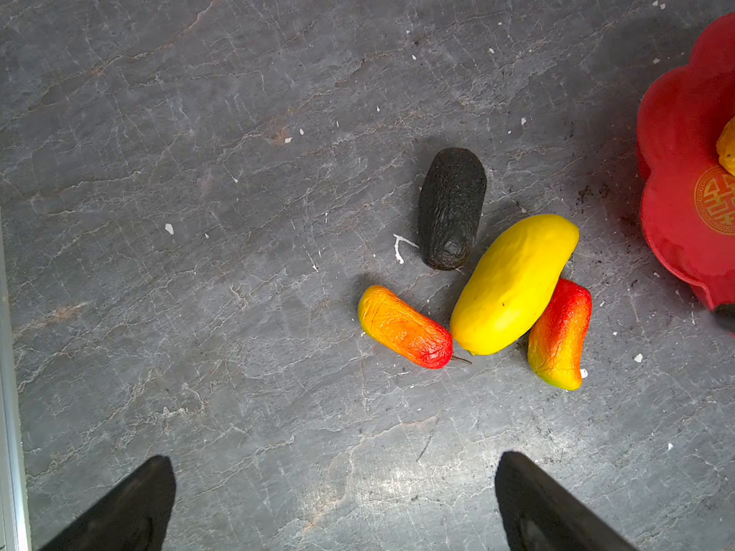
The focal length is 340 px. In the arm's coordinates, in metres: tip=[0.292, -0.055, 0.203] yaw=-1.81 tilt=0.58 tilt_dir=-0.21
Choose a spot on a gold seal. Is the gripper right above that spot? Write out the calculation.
Gold seal: pixel (728, 203)
Going straight down, the gripper lands at: (337, 379)
Offset right in the image ~ 0.344 m
Offset up in the image ~ 0.140 m
Image right, in the arm's axes = (cos(yaw), sin(yaw)) = (cos(-1.81), sin(-1.81)) = (-0.237, -0.972)
Image up, in the arm's axes = (-sin(yaw), cos(yaw)) = (0.972, -0.237)
Move = offset right * image right + offset up * image up = 0.344 * (-0.237, -0.972) + 0.140 * (0.972, -0.237) = (0.055, -0.368) m
Target = tip + move = (0.292, -0.055) + (0.055, -0.368) = (0.347, -0.423) m
Length of the move = sqrt(0.055**2 + (-0.368)**2) = 0.372 m
Lined up (within 0.02 m)? 0.372 >= 0.02, so no
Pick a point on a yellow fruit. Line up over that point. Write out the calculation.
Yellow fruit: pixel (505, 296)
Going straight down, the gripper lands at: (337, 379)
Offset right in the image ~ 0.126 m
Offset up in the image ~ 0.062 m
Image right, in the arm's axes = (cos(yaw), sin(yaw)) = (cos(-1.81), sin(-1.81)) = (-0.237, -0.972)
Image up, in the arm's axes = (-sin(yaw), cos(yaw)) = (0.972, -0.237)
Move = offset right * image right + offset up * image up = 0.126 * (-0.237, -0.972) + 0.062 * (0.972, -0.237) = (0.030, -0.137) m
Target = tip + move = (0.292, -0.055) + (0.030, -0.137) = (0.322, -0.192) m
Length of the move = sqrt(0.030**2 + (-0.137)**2) = 0.140 m
Lined up to begin with (within 0.02 m)? 0.140 >= 0.02, so no
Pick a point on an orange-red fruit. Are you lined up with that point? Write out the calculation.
Orange-red fruit: pixel (558, 331)
Going straight down, the gripper lands at: (337, 379)
Offset right in the image ~ 0.172 m
Offset up in the image ~ 0.037 m
Image right, in the arm's axes = (cos(yaw), sin(yaw)) = (cos(-1.81), sin(-1.81)) = (-0.237, -0.972)
Image up, in the arm's axes = (-sin(yaw), cos(yaw)) = (0.972, -0.237)
Move = offset right * image right + offset up * image up = 0.172 * (-0.237, -0.972) + 0.037 * (0.972, -0.237) = (-0.005, -0.176) m
Target = tip + move = (0.292, -0.055) + (-0.005, -0.176) = (0.287, -0.231) m
Length of the move = sqrt((-0.005)**2 + (-0.176)**2) = 0.176 m
Lined up (within 0.02 m)? 0.176 >= 0.02, so no
